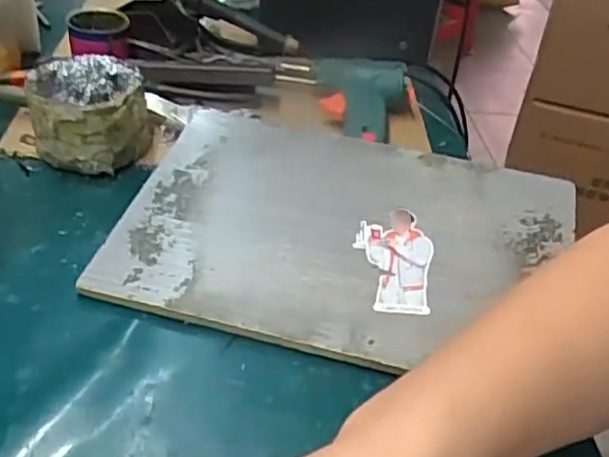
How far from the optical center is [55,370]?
1.225 ft

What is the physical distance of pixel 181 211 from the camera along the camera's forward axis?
0.463m

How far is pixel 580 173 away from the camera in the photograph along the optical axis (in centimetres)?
153.2

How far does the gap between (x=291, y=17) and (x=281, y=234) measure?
1.424 ft

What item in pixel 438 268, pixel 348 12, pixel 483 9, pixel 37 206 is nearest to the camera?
pixel 438 268

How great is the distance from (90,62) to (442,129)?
0.304 m

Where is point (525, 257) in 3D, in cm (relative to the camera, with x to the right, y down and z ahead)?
(14.6, 1.9, 44.4)

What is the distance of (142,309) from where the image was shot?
0.413 m

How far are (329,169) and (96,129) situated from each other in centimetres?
17.0

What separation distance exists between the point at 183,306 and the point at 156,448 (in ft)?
0.297

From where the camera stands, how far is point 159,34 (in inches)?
25.01

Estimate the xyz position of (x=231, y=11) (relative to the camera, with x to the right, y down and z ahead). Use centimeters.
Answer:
(-6.8, -20.2, 63.4)

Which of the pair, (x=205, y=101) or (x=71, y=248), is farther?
(x=205, y=101)

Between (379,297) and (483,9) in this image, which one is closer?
(379,297)

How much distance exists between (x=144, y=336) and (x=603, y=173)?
137.6 cm

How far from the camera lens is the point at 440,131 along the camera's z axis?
608 mm

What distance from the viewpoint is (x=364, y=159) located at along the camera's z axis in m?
0.507

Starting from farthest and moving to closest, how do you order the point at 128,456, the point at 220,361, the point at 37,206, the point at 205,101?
the point at 205,101, the point at 37,206, the point at 220,361, the point at 128,456

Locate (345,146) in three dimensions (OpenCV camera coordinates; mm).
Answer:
(32, -63, 514)

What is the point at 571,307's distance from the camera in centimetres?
31.3

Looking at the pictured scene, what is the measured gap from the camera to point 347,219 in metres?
0.459

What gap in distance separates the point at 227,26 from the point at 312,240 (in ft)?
0.998

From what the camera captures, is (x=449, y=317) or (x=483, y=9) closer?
(x=449, y=317)
